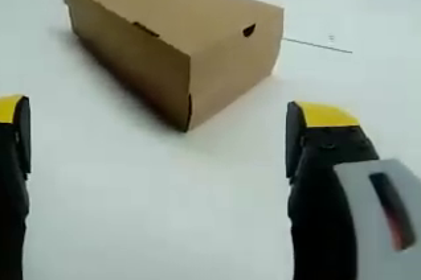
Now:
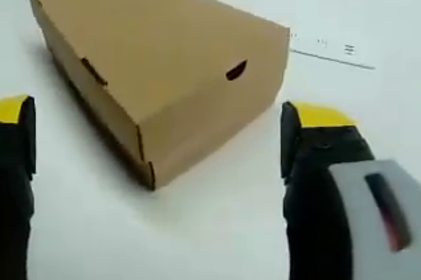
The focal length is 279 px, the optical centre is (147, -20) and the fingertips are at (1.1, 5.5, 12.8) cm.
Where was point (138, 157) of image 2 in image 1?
[178, 96]
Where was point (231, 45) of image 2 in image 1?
[242, 16]
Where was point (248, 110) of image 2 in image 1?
[254, 71]
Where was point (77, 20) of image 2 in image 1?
[117, 1]
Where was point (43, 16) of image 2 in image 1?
[80, 0]
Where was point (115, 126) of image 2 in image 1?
[157, 74]
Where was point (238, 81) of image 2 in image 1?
[250, 39]
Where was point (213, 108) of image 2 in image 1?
[233, 59]
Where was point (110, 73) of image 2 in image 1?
[157, 30]
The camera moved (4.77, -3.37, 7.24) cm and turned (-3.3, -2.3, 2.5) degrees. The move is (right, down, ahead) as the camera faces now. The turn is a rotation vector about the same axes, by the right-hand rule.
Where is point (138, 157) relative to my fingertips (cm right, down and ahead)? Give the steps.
Same point in image 1: (178, 96)
Lens distortion: too large to triangulate
Depth ≈ 15.4 cm
Right of the camera ≈ -0.6 cm
Down from the camera ≈ 11.5 cm
Offset = (right, down, depth) - fingertips = (-0.6, 11.5, 15.4) - (1.1, 5.5, 12.8) = (-1.7, 6.0, 2.6) cm
Between the fingers? no
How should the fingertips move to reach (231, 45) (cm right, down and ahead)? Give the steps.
Same point in image 1: (242, 16)
Lens distortion: small
With the camera's turn undone = (242, 16) rotated by (3.3, 2.3, -2.5) degrees = (255, -4)
Parallax in y = -4 - 45 = -49 px
Pixels from centre = -4 - (-20) = 16 px
Depth = (focal length × move down - pixels from centre × move ahead) / parallax = (279 × (-3.37) - 16 × 7.24) / (-49) = (-940.23 - 115.84) / (-49) = -1056.07 / (-49) = 21.6 cm
Right of the camera ≈ 6.8 cm
Down from the camera ≈ 5.3 cm
Offset = (right, down, depth) - fingertips = (6.8, 5.3, 21.6) - (1.1, 5.5, 12.8) = (5.7, -0.2, 8.8) cm
Between the fingers? no
